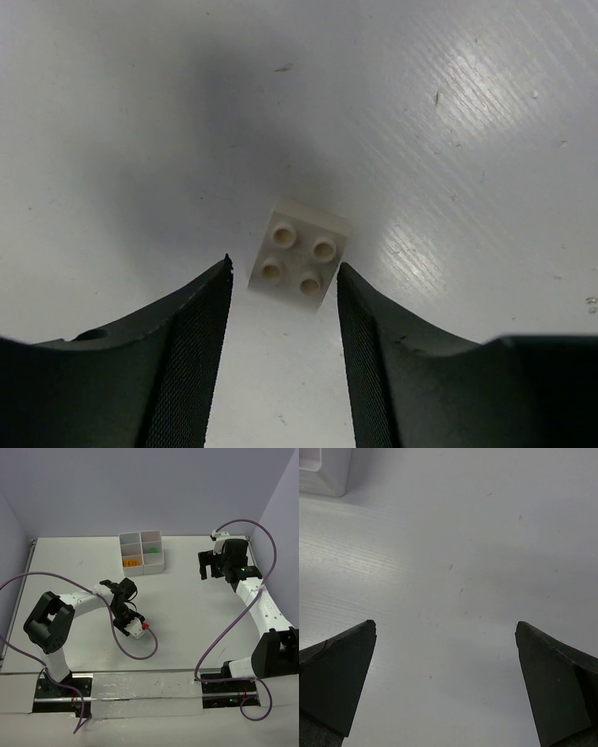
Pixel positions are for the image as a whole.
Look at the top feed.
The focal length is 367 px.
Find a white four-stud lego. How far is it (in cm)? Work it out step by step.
Pixel: (299, 259)
Opposite edges: (284, 299), (315, 210)
Size in the image = √((315 − 284)² + (299 − 210)²) = 94 px
Real size ≈ 3.8 cm
Distance from the camera = focal length × real size ÷ size in the image = 367 × 3.8 ÷ 94 = 14.8 cm
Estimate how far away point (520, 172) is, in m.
0.14
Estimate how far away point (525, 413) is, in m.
0.03
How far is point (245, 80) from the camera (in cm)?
13.9
